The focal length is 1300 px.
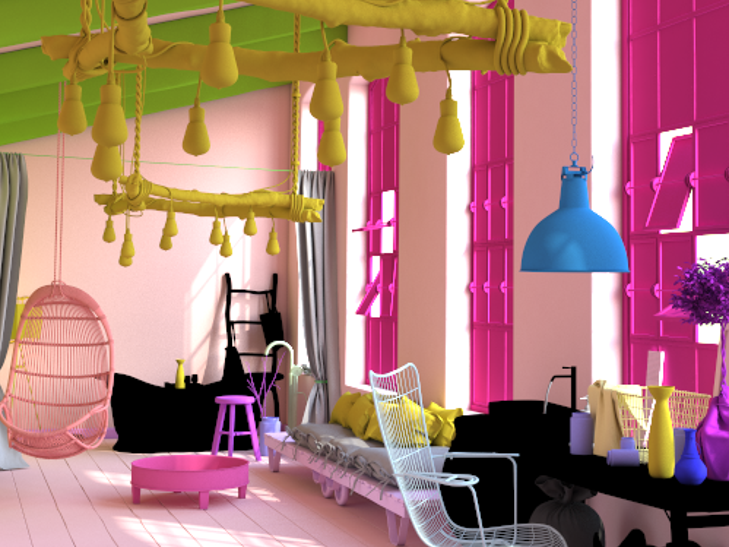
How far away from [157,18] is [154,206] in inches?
60.2

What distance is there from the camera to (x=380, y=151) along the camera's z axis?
11891 millimetres

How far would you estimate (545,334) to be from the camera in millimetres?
8008

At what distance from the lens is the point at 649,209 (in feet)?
23.3

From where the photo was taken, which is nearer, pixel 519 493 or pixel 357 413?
pixel 519 493

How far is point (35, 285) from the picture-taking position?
1347 cm

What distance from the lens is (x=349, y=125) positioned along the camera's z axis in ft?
39.9

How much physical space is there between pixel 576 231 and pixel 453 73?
3876mm

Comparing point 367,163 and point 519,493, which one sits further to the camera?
point 367,163

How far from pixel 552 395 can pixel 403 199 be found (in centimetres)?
310

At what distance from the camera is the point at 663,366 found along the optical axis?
23.3 feet

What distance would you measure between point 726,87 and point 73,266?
28.3ft

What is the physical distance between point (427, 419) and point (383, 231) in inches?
131

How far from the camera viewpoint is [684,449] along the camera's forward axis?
5.40 meters

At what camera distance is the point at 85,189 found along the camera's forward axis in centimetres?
1363

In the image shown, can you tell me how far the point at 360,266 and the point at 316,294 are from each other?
2.03ft

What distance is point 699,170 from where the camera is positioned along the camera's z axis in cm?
675

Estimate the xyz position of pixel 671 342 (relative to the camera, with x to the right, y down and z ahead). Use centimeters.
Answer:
(165, 37, 701)

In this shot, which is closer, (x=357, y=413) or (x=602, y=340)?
(x=602, y=340)

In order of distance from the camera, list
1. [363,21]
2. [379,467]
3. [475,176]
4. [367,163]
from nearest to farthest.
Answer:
[363,21] < [379,467] < [475,176] < [367,163]

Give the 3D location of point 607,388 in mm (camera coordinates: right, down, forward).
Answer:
(1182, 556, 6363)

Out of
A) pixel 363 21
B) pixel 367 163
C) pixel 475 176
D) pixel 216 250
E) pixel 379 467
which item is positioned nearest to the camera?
pixel 363 21

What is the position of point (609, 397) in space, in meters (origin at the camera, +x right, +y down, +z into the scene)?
(1.18, 0.59, 6.30)
